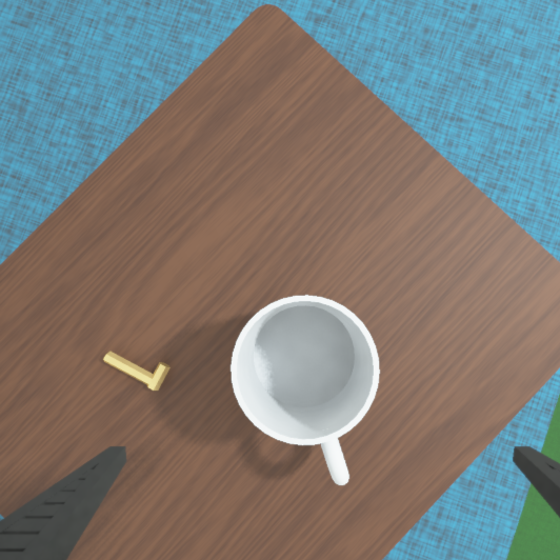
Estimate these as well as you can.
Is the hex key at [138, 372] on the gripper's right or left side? My answer: left.
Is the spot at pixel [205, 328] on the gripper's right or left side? My answer: left.
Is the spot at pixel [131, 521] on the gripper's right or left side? My answer: left.
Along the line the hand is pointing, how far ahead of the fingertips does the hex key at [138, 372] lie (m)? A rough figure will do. Still 0.18 m.
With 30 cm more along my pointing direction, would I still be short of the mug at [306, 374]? no
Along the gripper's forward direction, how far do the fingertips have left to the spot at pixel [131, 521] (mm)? 156 mm more.
